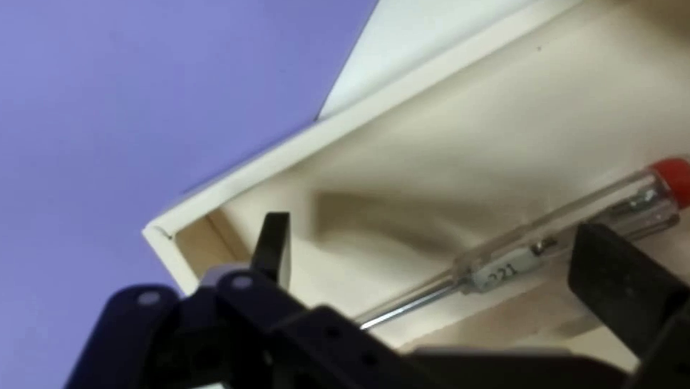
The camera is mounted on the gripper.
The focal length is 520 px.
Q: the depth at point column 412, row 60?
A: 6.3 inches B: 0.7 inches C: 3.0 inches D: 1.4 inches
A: A: 6.3 inches
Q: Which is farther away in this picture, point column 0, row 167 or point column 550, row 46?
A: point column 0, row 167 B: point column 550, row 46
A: A: point column 0, row 167
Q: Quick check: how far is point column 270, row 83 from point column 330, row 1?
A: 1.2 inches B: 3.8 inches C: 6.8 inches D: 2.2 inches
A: A: 1.2 inches
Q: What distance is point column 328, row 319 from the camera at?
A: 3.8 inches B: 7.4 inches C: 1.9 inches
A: A: 3.8 inches
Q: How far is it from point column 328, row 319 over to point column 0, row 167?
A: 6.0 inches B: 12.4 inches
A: A: 6.0 inches
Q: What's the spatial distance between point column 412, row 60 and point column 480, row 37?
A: 0.8 inches
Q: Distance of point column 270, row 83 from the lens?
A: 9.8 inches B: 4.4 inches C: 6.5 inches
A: C: 6.5 inches
